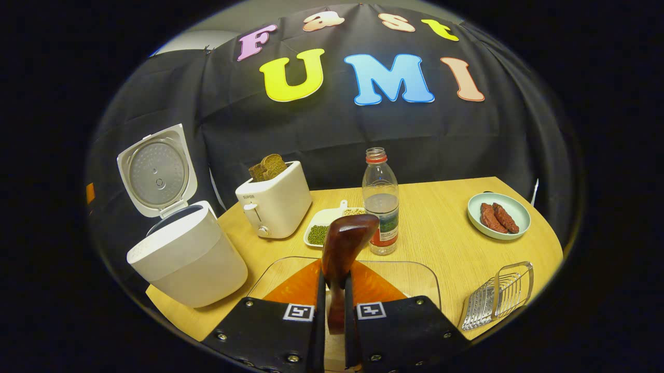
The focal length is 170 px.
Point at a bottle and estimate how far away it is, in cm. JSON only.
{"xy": [379, 182], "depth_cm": 24.4}
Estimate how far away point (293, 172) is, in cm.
45.6
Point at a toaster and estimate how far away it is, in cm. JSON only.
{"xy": [275, 200], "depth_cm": 36.3}
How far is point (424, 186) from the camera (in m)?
0.54
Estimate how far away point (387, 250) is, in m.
0.30
